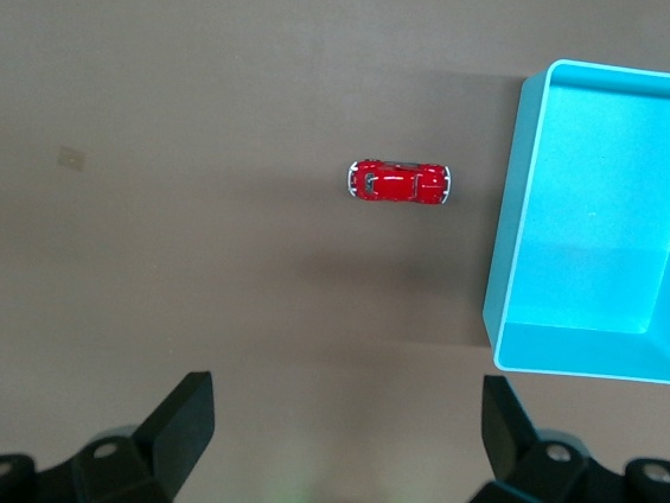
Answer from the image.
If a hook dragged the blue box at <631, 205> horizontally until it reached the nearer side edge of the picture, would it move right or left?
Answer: right
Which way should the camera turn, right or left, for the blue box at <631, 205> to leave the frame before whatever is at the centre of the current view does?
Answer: left
